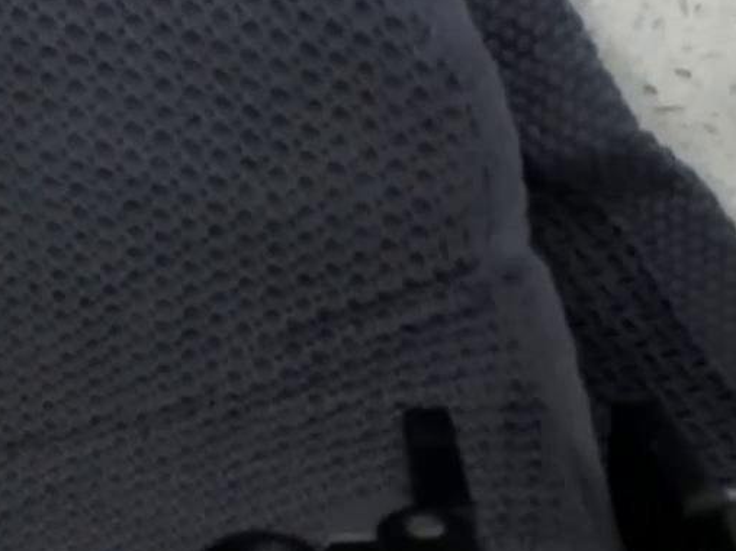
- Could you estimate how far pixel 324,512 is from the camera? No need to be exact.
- 23 centimeters
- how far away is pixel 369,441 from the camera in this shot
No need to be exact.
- 22 centimeters
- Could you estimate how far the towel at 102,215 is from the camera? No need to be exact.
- 22 centimeters
